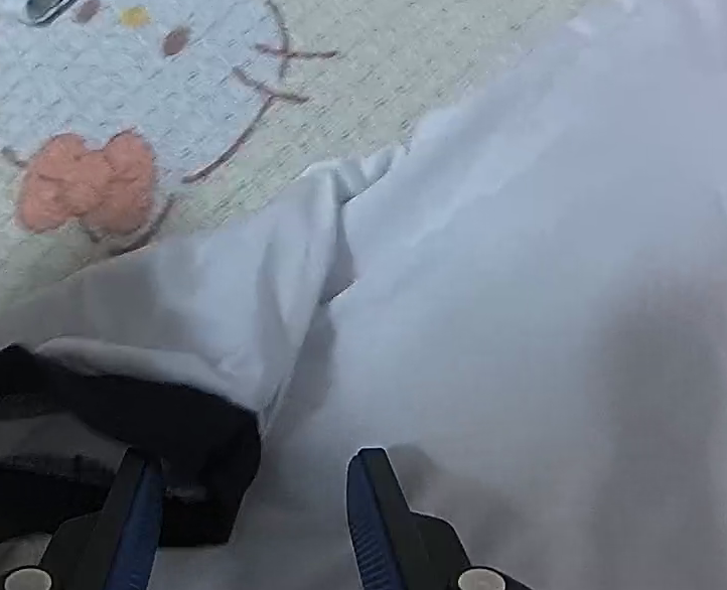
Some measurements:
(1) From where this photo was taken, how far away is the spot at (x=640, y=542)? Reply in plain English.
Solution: Estimated at 117 millimetres.
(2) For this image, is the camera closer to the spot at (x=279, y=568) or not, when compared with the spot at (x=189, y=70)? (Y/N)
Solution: Y.
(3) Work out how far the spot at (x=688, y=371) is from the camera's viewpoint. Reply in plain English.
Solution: I'd say 127 millimetres.
